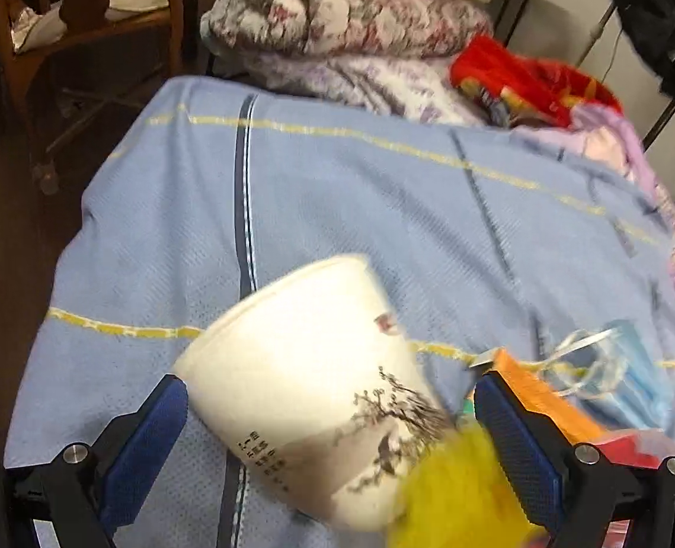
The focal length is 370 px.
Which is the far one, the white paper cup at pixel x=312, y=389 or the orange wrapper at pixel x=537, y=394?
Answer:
The orange wrapper
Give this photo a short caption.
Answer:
Gripper reaching over a bed
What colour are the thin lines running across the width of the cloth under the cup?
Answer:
They are yellow.
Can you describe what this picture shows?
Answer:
A gripper is over a cloth-covered surface with a tipped cup decorated with a tree, a face mask and some colourful blurred items, with folded floral bedding behind.
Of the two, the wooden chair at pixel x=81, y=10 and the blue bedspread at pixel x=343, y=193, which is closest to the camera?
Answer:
The blue bedspread
